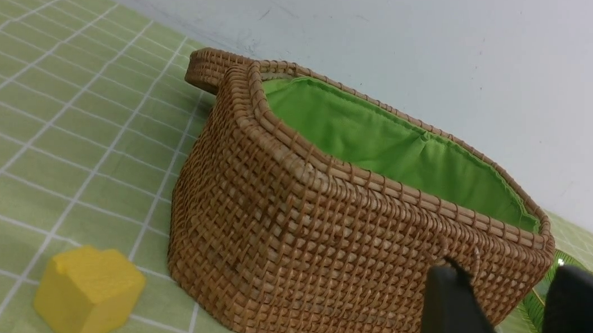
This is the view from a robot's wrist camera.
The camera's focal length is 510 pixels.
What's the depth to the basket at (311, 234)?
approx. 28.1 centimetres
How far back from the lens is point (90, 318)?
approx. 24.3 centimetres
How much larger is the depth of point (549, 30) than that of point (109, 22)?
approx. 10.0 centimetres
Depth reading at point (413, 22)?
approx. 69.5 centimetres
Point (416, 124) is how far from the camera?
approx. 43.6 centimetres
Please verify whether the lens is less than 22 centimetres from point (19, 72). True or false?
false
